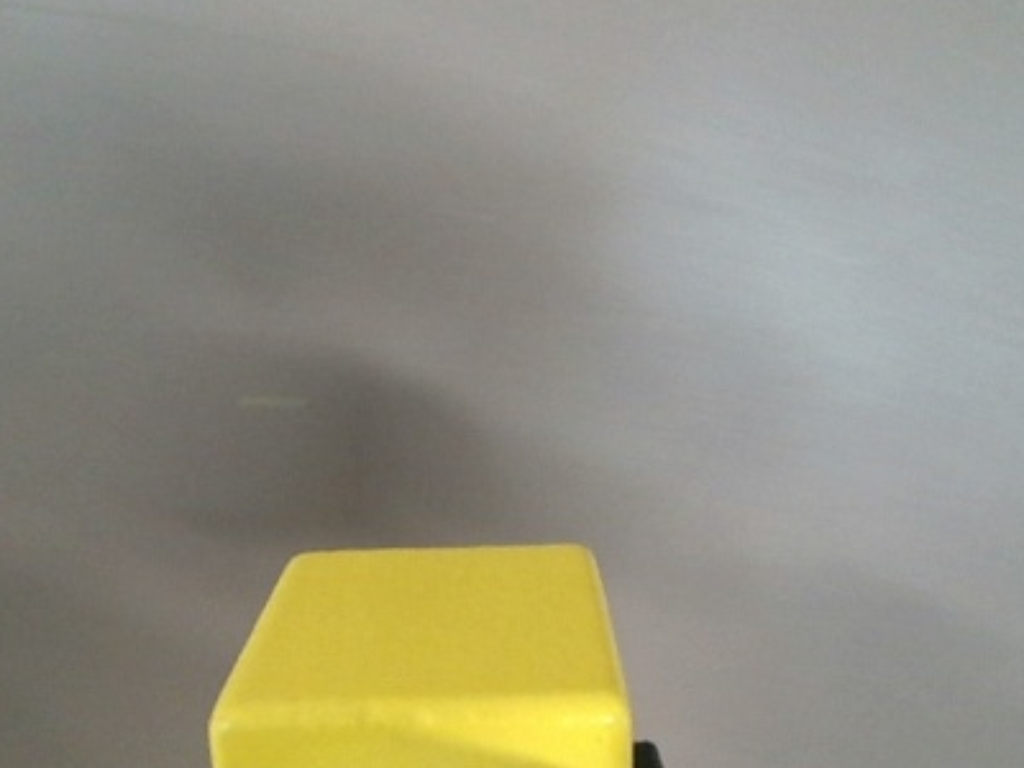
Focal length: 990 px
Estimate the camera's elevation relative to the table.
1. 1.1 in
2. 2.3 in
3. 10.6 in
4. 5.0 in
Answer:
3. 10.6 in
